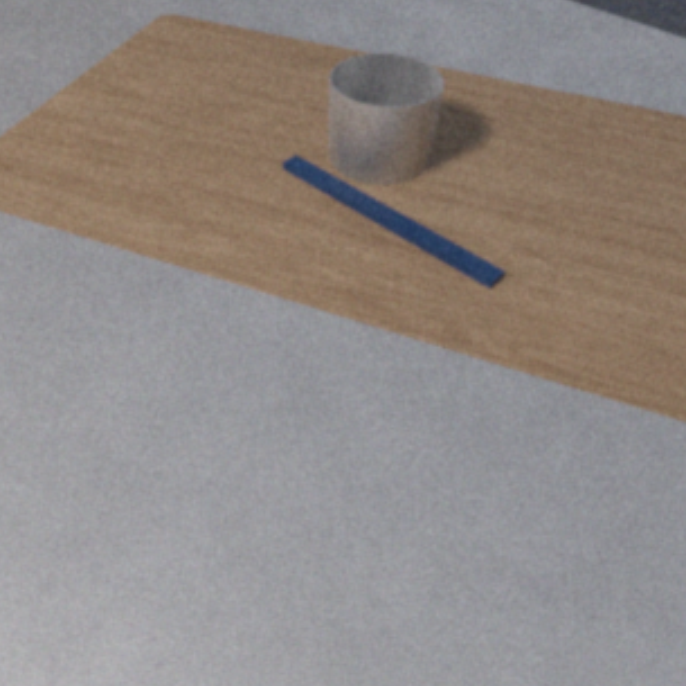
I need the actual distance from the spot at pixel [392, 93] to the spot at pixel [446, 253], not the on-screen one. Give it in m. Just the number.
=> 0.167
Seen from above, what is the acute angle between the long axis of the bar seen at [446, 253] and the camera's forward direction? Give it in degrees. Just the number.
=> 51
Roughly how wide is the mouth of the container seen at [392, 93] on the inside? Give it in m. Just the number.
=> 0.080
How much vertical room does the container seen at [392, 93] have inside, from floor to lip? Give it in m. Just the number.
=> 0.063
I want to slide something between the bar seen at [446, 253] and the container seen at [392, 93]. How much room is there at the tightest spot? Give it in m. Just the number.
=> 0.012
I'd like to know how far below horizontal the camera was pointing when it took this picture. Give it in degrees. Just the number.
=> 46
